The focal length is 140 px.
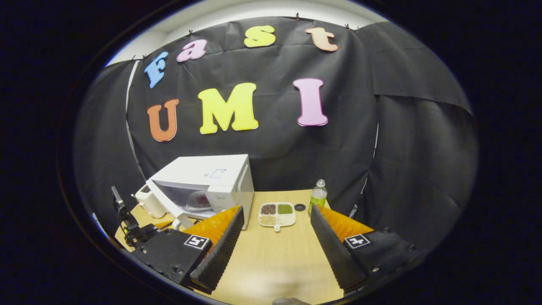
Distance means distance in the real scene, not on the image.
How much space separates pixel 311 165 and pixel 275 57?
76.8cm

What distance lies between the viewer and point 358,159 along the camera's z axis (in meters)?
0.764

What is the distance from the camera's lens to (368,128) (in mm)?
680

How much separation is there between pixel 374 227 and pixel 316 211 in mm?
1036

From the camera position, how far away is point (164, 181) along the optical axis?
40.8cm

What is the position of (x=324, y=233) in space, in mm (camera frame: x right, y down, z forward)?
(45, 76, 94)

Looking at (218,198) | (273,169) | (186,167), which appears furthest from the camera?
(273,169)

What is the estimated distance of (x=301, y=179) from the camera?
82.9 cm

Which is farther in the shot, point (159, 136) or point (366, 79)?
point (159, 136)

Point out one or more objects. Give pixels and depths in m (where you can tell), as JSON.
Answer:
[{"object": "oven door", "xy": [167, 203]}, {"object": "bottle", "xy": [317, 197], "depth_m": 0.461}, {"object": "small dark ring", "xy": [300, 207]}, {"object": "divided dish", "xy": [277, 214], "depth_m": 0.555}]

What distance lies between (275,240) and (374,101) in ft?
3.317

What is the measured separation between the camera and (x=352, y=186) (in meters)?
0.847

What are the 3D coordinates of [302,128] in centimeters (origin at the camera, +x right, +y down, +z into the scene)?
(16.2, -17.2, 71.4)

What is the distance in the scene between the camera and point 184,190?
0.621 metres

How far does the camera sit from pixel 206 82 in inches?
24.23

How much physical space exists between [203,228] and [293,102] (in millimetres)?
726

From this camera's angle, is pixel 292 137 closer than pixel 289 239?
No

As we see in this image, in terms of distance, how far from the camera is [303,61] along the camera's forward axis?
1.889 ft
